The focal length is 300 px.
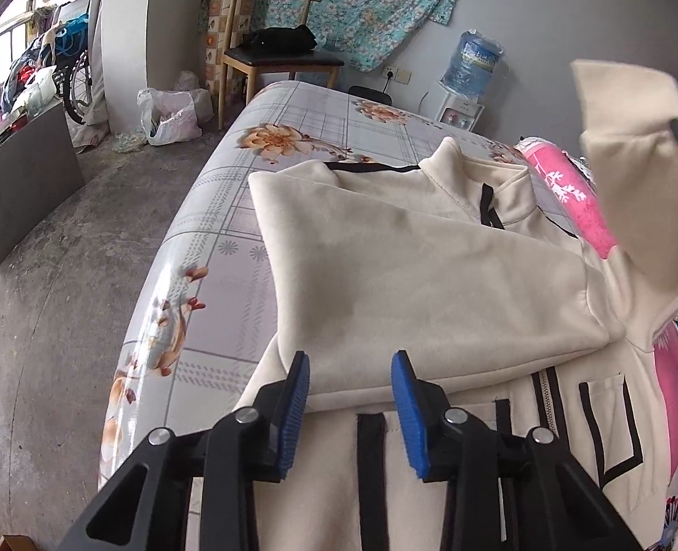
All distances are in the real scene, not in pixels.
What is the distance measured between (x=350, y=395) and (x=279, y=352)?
0.05 metres

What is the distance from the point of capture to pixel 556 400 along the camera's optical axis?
188mm

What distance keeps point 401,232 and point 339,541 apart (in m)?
0.24

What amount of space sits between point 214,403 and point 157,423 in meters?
0.04

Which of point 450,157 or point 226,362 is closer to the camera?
point 226,362

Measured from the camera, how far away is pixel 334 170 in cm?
28.7

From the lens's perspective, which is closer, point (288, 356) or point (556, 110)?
point (288, 356)

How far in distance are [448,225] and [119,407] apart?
0.998 feet

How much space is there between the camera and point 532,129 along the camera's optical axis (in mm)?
1564

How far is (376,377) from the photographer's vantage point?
0.522ft

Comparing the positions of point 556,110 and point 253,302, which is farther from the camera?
point 556,110

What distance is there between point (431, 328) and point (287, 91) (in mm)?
465

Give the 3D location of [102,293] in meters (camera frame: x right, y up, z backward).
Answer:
(-0.663, -0.039, -0.625)

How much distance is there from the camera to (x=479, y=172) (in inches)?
14.19

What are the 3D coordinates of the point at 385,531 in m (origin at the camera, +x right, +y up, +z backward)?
(0.025, -0.142, -0.116)

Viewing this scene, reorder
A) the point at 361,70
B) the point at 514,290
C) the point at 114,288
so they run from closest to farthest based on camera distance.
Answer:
the point at 514,290 → the point at 114,288 → the point at 361,70

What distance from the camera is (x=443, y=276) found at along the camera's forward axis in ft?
0.77

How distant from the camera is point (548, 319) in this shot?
0.23 meters

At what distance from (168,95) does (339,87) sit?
35.48 inches

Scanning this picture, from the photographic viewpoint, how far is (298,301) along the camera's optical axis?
0.584ft

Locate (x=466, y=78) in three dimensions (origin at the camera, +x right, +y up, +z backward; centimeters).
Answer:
(68.2, 108.9, -123.5)

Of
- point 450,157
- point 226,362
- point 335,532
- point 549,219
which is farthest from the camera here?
point 549,219

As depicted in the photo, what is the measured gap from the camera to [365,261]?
21.3 cm
